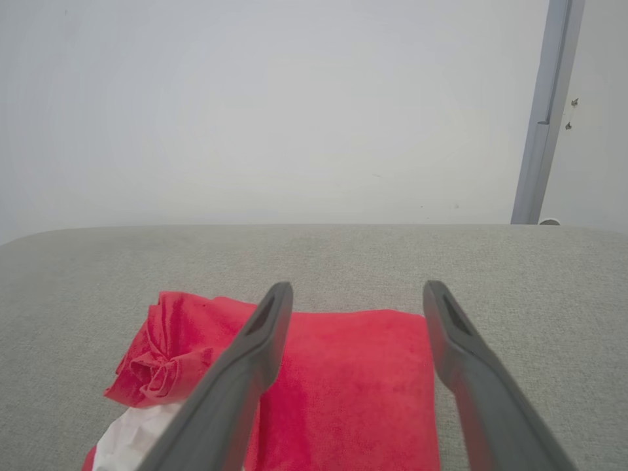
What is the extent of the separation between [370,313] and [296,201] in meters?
0.462

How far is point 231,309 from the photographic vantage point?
10.53 inches

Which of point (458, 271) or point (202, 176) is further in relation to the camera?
point (202, 176)

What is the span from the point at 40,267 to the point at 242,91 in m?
0.427

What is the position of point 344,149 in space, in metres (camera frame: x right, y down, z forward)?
(0.060, -0.167, 0.620)

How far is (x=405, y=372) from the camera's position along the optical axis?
0.212m

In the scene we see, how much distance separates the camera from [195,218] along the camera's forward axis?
777mm

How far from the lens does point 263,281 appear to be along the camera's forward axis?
0.371 m

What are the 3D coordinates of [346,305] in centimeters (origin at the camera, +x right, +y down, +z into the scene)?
(3.2, 6.9, 31.4)

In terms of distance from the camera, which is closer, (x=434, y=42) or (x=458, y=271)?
(x=458, y=271)

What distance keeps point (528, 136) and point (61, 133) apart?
95.8cm

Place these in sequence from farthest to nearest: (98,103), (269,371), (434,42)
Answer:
(98,103) → (434,42) → (269,371)

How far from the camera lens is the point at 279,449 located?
7.49 inches

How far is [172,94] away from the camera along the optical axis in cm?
63.8

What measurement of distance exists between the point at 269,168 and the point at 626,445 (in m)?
0.638

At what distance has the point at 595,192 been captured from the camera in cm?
60.2

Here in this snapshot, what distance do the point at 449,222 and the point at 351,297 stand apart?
41.5 cm

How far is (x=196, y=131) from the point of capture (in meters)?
0.668

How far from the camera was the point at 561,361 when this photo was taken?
22.8 centimetres

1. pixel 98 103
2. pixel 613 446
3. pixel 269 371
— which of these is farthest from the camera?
pixel 98 103

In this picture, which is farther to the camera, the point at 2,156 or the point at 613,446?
the point at 2,156

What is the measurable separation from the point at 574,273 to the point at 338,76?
466mm

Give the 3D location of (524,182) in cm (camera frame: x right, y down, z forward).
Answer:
(41.5, -10.5, 58.8)
